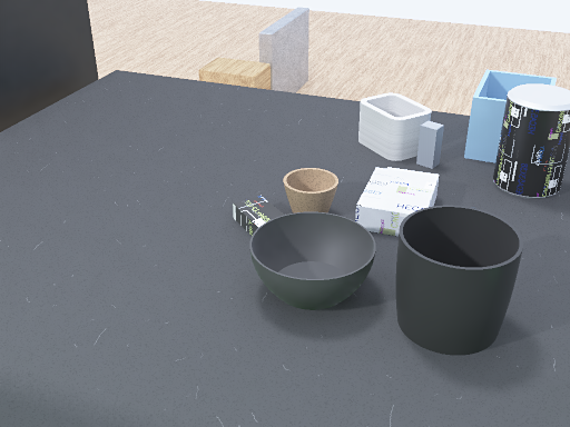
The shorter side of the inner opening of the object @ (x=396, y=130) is 0.047 m.
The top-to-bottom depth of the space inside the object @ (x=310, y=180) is 0.038 m.
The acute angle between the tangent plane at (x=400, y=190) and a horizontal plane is 0°.
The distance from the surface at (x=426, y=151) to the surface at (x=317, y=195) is 0.197 m.
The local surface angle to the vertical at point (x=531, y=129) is 0°.
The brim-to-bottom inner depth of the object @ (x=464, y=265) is 0.084 m.
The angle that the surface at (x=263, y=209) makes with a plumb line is 90°.
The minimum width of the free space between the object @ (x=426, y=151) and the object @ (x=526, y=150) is 0.067 m.
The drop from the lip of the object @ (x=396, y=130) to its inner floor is 0.047 m.
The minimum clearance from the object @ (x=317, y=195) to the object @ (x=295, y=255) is 0.048 m.
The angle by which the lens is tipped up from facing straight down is 60°.
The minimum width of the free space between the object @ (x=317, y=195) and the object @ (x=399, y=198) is 0.026 m.
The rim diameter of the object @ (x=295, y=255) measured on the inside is 0.105 m.
